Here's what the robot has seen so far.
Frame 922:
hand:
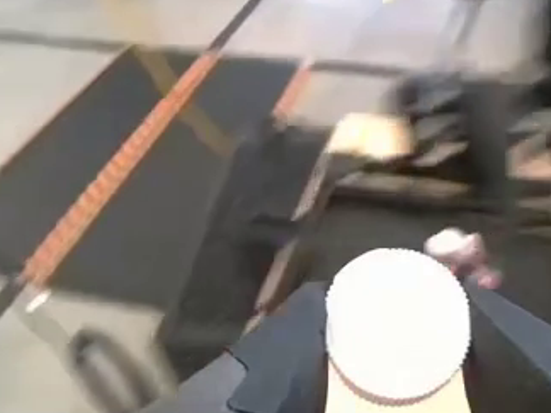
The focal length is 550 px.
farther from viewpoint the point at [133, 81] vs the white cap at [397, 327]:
point at [133, 81]
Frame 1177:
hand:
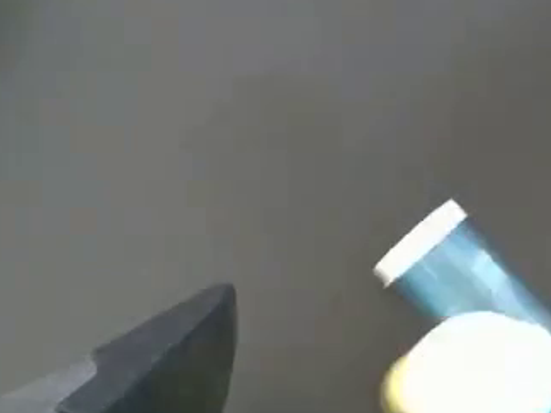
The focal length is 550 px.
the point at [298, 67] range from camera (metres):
0.20
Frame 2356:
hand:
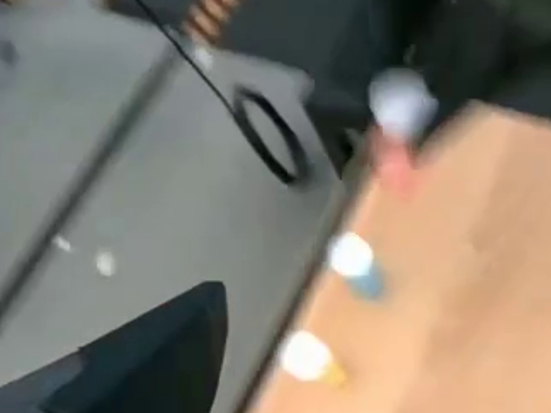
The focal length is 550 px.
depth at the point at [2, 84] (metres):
2.13
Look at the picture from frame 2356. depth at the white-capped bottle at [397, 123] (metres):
0.25
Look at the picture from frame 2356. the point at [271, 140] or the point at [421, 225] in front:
point at [421, 225]
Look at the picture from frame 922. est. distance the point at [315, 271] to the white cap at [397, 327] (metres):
0.54
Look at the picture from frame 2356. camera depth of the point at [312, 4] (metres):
1.79
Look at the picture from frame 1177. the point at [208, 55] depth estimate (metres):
0.20
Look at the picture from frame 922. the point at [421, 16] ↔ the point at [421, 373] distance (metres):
3.12
